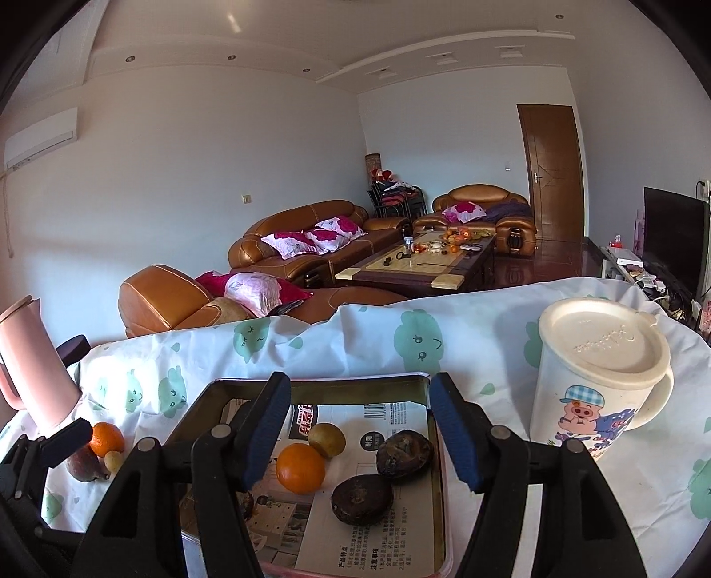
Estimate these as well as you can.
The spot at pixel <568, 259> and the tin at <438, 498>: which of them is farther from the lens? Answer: spot at pixel <568, 259>
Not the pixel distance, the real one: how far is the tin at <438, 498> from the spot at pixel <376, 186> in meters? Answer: 4.25
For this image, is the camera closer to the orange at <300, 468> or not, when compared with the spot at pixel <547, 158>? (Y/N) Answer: Y
